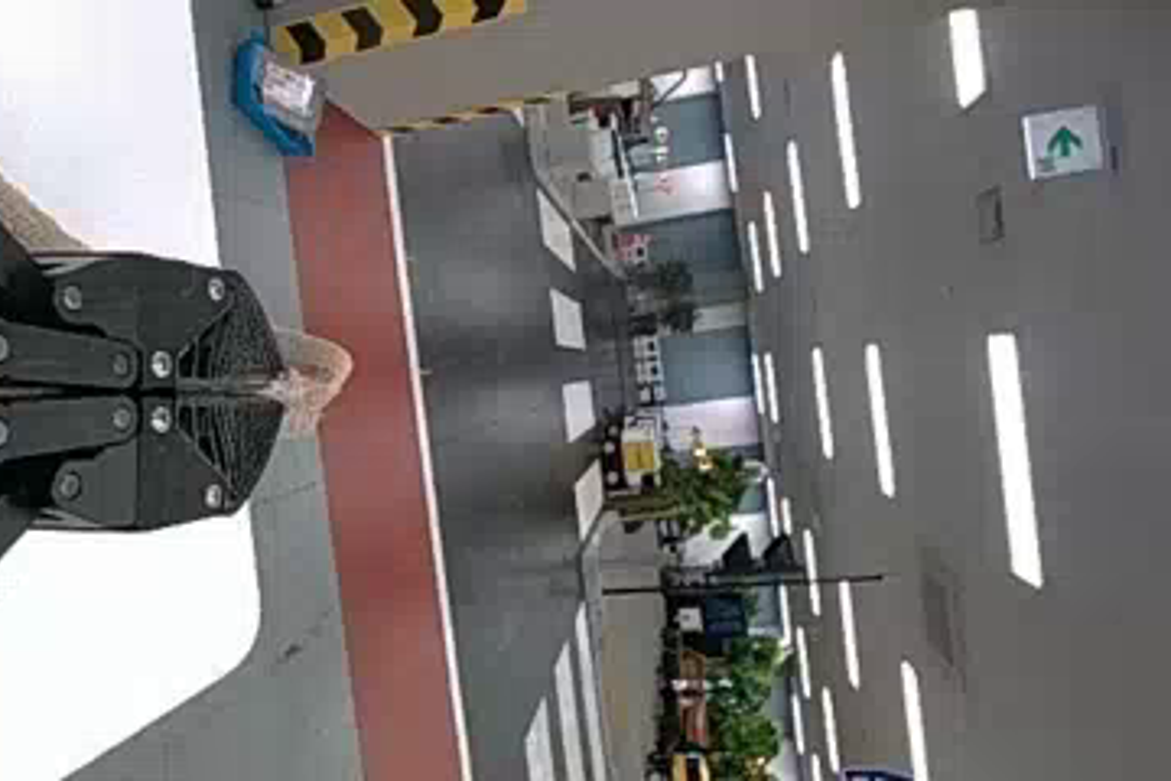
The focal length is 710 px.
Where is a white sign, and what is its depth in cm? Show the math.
Pixel: (1065, 135)
Edges: (1060, 113), (1069, 175)
Size in pixels = √((1069 - 1060)² + (175 - 113)²) = 63 px
Actual size ≈ 21.8 cm
Depth = focal length × actual size / size in pixels = 710 × 21.8 / 63 = 245.7 cm
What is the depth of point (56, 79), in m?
0.385
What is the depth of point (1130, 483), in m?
2.618
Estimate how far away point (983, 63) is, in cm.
333.6
